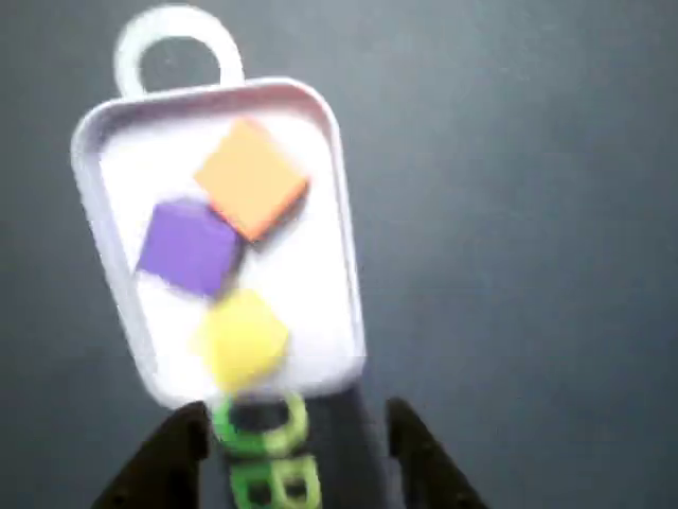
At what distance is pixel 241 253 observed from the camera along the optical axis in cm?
14.1

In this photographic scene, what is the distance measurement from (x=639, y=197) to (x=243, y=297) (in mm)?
150

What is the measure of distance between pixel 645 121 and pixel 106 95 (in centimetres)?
18.8

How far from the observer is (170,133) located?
0.430 feet

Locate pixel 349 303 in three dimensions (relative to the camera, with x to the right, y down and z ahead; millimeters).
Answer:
(5, 18, 146)

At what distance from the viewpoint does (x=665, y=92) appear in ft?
0.407

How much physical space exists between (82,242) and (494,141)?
15.6 cm

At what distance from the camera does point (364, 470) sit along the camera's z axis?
0.169 metres

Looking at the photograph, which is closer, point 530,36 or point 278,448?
point 530,36

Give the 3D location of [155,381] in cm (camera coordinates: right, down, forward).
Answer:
(-7.4, 5.0, 15.1)

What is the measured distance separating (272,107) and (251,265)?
5.8 centimetres

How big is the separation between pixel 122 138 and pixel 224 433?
12.6 centimetres

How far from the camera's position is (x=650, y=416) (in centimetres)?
15.9

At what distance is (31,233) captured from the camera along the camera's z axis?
0.459ft

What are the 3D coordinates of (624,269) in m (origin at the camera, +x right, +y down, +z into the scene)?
(0.109, 0.004, 0.140)

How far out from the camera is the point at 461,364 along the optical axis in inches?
5.96

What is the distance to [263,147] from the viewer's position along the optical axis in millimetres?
115

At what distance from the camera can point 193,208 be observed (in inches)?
4.89

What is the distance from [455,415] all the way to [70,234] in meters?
0.171
